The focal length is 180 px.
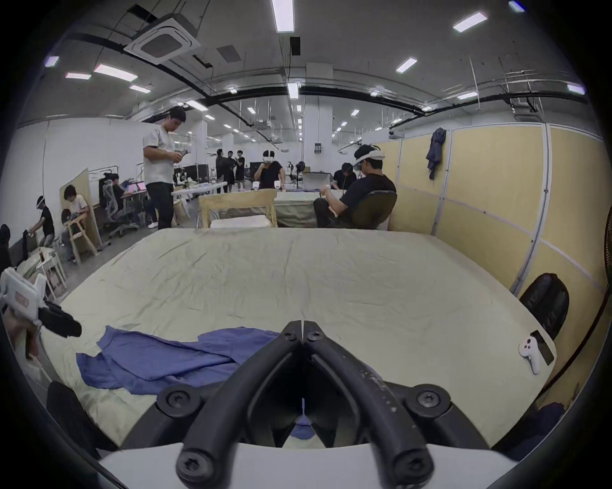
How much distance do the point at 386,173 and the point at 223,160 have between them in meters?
4.61

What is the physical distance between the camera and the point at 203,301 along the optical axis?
1.521 feet

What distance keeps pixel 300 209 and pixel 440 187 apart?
1497 mm

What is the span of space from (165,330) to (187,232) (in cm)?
82.8

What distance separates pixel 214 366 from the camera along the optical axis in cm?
28.3

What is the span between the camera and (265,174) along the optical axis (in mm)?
2914

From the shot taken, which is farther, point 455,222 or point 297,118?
point 297,118

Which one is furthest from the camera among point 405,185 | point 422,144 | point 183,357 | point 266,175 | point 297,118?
point 297,118

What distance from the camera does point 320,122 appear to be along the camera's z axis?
5.47 metres

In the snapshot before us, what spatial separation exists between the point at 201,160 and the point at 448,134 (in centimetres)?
847.4

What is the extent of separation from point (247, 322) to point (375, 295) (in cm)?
37.8

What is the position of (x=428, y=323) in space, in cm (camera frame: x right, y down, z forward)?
(33.2, 21.4, 38.9)

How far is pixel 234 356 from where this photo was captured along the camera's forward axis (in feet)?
1.04

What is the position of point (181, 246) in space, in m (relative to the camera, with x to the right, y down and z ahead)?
(-0.651, 0.009, 0.800)

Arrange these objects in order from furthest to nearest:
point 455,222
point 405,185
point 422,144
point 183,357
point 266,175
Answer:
point 266,175, point 405,185, point 422,144, point 455,222, point 183,357

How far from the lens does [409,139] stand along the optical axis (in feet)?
5.83

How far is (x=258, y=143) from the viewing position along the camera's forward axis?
6964 millimetres

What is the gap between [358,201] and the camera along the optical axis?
1.38 meters

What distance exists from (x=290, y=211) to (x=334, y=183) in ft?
6.22

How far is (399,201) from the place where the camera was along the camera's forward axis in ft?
6.99

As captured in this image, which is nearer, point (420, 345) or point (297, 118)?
point (420, 345)

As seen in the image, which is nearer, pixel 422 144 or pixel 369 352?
pixel 369 352

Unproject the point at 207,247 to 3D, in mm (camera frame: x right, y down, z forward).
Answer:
(-482, 13, 804)
